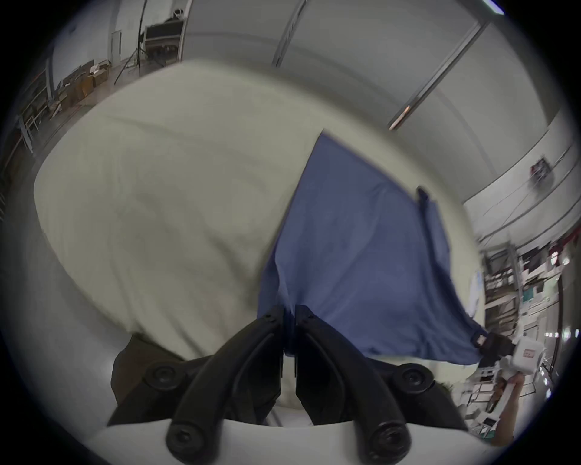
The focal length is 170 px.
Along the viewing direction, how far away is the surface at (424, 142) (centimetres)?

About 98.1 centimetres

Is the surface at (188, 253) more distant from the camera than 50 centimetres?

No

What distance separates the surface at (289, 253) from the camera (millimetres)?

About 234 millimetres

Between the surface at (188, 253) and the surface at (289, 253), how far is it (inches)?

About 5.5 inches

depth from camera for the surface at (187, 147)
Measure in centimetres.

About 25.8 centimetres

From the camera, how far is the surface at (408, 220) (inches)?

About 14.7 inches

